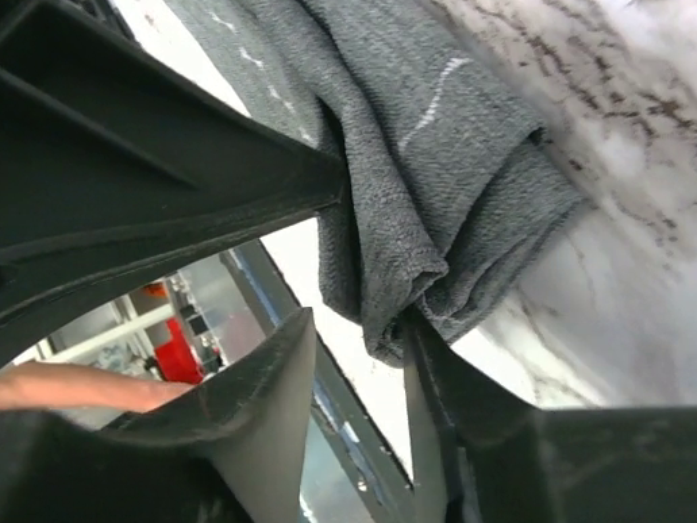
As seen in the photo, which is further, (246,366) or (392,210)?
(392,210)

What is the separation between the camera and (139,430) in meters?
0.071

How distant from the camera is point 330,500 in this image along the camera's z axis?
0.571 meters

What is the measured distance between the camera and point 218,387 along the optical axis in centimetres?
9.2

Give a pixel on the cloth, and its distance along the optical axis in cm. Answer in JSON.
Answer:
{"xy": [403, 153], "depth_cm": 12.9}

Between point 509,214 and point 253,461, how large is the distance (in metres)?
0.074

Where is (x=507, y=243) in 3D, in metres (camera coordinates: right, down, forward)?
(0.036, -0.004, 0.119)

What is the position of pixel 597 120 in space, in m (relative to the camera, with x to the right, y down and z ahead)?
(0.048, -0.027, 0.098)

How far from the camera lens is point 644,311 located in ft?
0.355

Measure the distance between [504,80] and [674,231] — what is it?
48mm

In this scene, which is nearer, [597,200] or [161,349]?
[597,200]

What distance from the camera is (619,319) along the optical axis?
0.115 metres

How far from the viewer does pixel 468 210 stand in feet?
0.391

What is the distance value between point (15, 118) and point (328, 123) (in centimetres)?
7.6

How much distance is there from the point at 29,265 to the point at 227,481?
63mm

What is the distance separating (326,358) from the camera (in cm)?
35.8

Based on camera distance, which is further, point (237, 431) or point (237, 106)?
point (237, 106)

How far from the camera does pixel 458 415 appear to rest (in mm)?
75
